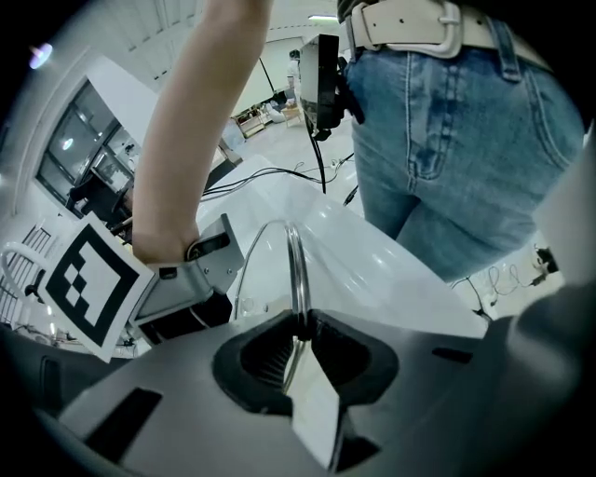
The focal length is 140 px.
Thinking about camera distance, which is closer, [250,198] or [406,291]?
[406,291]

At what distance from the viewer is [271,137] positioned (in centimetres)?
273.4

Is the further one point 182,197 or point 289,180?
point 289,180

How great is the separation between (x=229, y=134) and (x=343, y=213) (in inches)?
162.79

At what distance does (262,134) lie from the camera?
303.8 centimetres

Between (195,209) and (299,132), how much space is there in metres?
3.148

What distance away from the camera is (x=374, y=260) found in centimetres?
13.8

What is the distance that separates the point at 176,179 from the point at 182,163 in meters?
0.013

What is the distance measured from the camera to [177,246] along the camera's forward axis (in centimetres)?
8.8

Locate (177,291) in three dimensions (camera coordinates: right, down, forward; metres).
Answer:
(-0.073, 0.032, 0.065)

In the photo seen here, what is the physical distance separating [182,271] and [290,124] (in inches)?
154.70

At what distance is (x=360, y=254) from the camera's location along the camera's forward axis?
14.7 centimetres

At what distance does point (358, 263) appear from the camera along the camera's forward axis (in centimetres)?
14.5

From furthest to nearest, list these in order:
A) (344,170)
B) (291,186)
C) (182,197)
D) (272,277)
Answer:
(344,170) > (272,277) > (291,186) > (182,197)

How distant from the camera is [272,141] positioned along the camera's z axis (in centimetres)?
260.3

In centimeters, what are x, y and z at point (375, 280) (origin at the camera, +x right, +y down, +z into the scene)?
(7.8, 4.4, 13.1)

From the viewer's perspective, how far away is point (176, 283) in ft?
0.217

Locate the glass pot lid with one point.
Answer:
(295,266)
